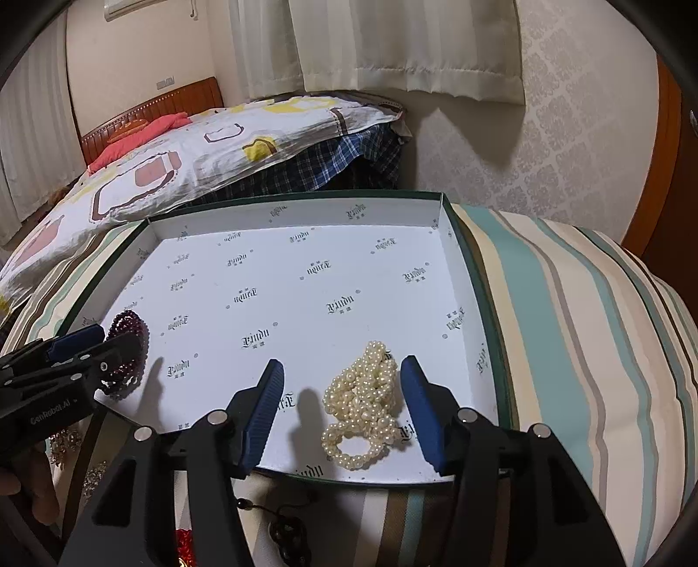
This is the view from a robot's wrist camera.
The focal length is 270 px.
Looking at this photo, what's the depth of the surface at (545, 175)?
about 44.4 cm
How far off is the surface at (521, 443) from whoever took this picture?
about 6.0 cm
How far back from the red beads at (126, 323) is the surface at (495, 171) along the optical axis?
about 39.0 cm
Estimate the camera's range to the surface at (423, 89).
about 53.3 cm
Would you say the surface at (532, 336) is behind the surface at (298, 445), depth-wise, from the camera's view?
yes
